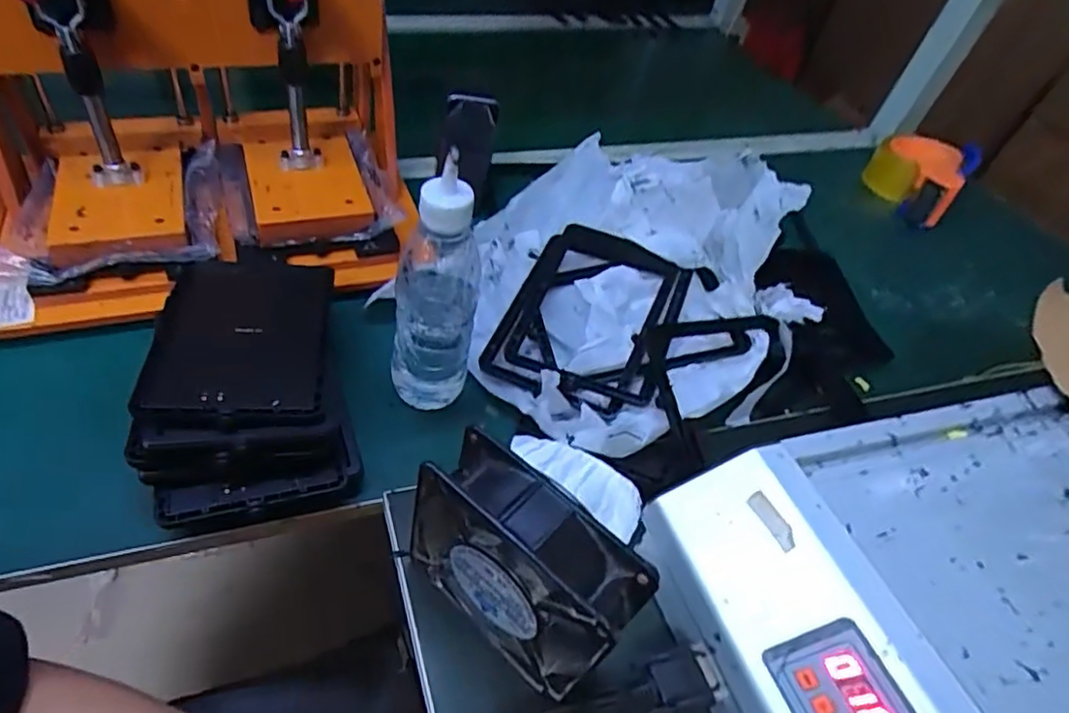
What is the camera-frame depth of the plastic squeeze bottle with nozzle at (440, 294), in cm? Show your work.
Edge pixels: (452, 146), (442, 409)
Real size parallel to the image plane ≈ 18.2 cm
Size in pixels = √((452 - 442)² + (409 - 146)²) = 263 px
Focal length ≈ 610 px
Distance from the camera = focal length × real size / size in pixels = 610 × 18.2 / 263 = 42.2 cm
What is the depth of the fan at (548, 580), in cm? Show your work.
Edge pixels: (418, 469), (616, 643)
Real size parallel to the image plane ≈ 14.3 cm
Size in pixels = √((616 - 418)² + (643 - 469)²) = 264 px
Distance from the camera = focal length × real size / size in pixels = 610 × 14.3 / 264 = 33.0 cm
